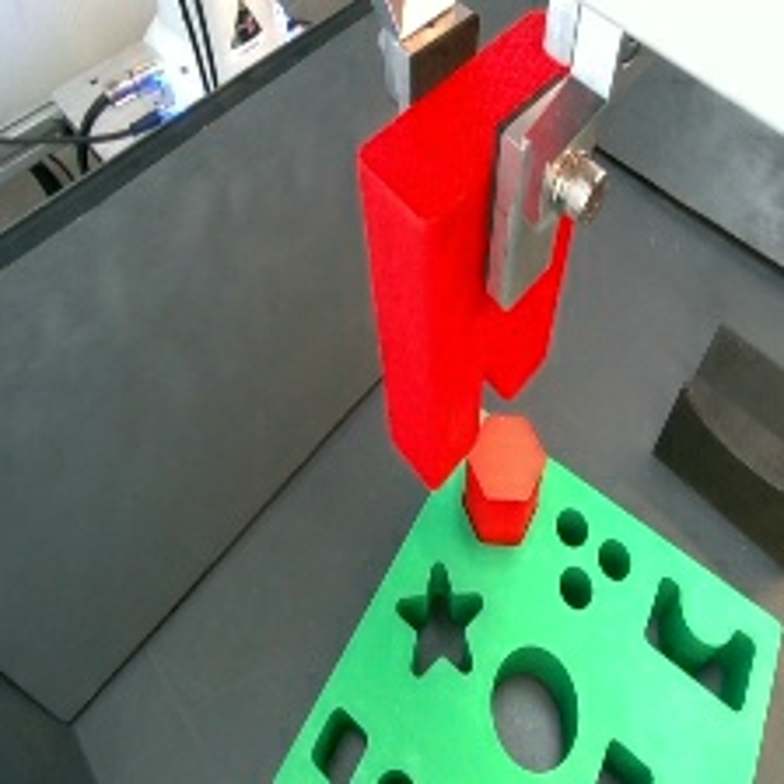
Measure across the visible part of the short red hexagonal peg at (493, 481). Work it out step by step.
Real size: about 4.6 cm
Opposite edges: (467, 481), (540, 481)
Size in the image = 540 - 467 = 73 px
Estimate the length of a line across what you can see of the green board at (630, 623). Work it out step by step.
Real size: about 26.8 cm
Opposite edges: (362, 623), (778, 623)
Size in the image = 778 - 362 = 416 px
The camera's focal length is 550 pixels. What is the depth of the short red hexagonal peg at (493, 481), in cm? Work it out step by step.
Distance = focal length * real size / size in the image = 550 * 4.6 / 73 = 34.7 cm
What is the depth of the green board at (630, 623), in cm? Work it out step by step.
Distance = focal length * real size / size in the image = 550 * 26.8 / 416 = 35.4 cm
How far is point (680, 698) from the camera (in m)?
0.329
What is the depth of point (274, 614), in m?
0.404
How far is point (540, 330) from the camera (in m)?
0.198
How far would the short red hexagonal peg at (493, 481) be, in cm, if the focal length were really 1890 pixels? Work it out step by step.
Distance = focal length * real size / size in the image = 1890 * 4.6 / 73 = 119.1 cm
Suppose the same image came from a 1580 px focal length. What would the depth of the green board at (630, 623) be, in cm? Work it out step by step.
Distance = focal length * real size / size in the image = 1580 * 26.8 / 416 = 101.8 cm
